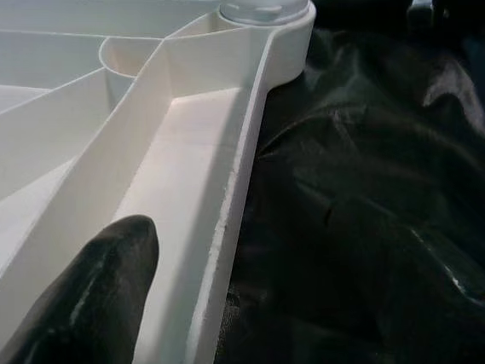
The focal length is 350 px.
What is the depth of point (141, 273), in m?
0.082
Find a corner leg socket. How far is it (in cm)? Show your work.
Pixel: (268, 16)
Edge pixels: (220, 1), (311, 1)
Apparent span = 311 - 220 = 91 px
Real span ~ 6.2 cm
Distance = focal length * real span / apparent span = 350 * 6.2 / 91 = 23.8 cm
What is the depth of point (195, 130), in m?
0.213
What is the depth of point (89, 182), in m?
0.144
